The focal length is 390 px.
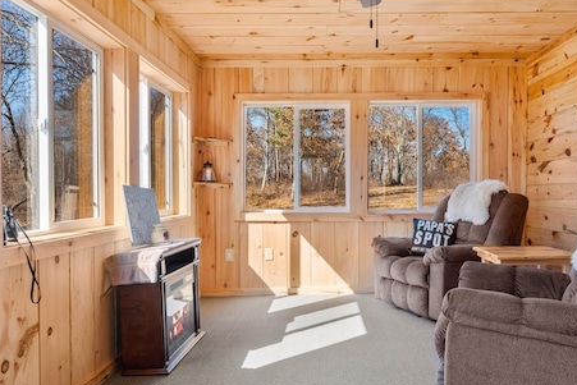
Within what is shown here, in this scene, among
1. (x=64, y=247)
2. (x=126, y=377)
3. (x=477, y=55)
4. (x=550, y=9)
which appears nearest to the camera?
(x=64, y=247)

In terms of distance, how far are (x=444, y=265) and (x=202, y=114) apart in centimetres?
284

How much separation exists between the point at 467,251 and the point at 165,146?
9.19ft

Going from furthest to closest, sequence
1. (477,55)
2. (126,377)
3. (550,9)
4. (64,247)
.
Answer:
(477,55), (550,9), (126,377), (64,247)

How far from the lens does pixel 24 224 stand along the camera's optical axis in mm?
2011

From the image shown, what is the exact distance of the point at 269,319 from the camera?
3.34 meters

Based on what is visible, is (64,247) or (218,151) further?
(218,151)

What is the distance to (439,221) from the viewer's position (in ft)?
11.9

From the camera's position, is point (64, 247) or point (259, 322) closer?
point (64, 247)

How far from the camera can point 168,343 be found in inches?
96.7

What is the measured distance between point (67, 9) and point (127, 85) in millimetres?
600

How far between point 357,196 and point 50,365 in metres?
2.91

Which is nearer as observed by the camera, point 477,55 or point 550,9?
point 550,9

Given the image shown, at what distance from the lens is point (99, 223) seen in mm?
2555

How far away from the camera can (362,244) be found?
408cm

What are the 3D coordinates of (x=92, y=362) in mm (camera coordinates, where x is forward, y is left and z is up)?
(2330, 1088, -957)

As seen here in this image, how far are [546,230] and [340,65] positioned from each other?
2639 mm

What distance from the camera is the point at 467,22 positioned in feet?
10.3

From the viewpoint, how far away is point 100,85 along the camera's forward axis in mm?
2632

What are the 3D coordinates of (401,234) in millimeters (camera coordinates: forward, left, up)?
(4046, -1196, -444)

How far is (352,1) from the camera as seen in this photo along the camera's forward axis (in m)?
2.85

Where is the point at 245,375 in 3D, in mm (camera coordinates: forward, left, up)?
(2345, 247, -1074)

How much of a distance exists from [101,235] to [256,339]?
1.29 metres
